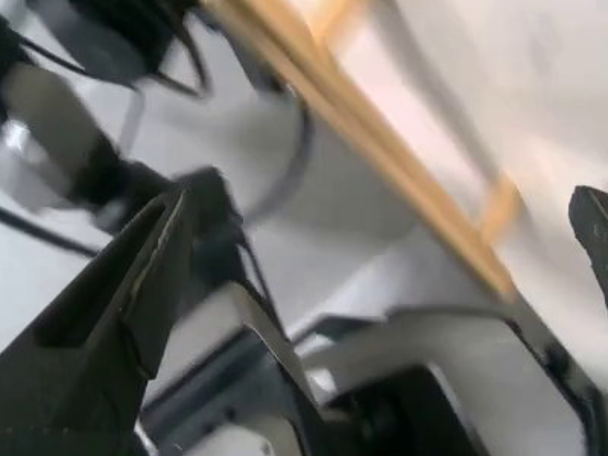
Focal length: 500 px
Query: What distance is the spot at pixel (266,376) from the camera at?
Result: Roughly 44.0cm.
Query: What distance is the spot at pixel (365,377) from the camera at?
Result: Roughly 67.1cm.
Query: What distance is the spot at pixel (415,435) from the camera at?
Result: Roughly 62.7cm.
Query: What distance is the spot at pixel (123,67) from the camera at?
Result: Roughly 30.5cm.
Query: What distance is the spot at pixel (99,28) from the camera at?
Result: Roughly 28.3cm.
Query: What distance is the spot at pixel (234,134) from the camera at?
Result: Roughly 75.6cm.
